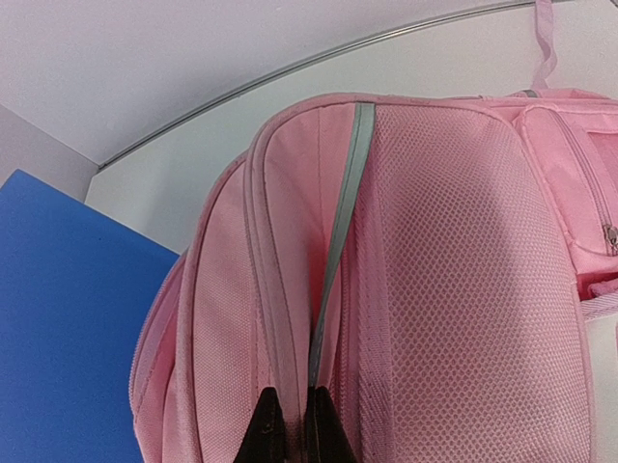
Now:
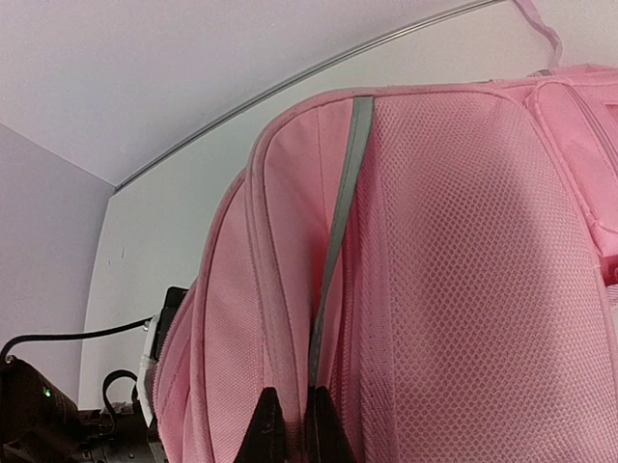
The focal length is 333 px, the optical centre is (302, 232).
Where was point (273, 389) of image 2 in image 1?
on the gripper
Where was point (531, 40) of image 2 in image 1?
[538, 51]
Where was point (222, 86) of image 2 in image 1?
[218, 68]
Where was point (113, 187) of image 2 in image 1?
[96, 166]
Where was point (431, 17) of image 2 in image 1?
[438, 17]
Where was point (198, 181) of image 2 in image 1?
[187, 164]
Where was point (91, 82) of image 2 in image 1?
[83, 55]
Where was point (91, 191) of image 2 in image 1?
[74, 168]
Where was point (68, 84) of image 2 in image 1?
[59, 56]
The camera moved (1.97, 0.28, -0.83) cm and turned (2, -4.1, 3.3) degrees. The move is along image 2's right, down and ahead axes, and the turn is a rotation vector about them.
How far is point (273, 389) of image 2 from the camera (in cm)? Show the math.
In image 1: it moves with the camera, so can't triangulate
Depth by eye ≈ 8.6 cm
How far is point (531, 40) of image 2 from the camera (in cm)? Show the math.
In image 1: (538, 51)
Lens distortion: too large to triangulate
Depth by eye ≈ 29.3 cm
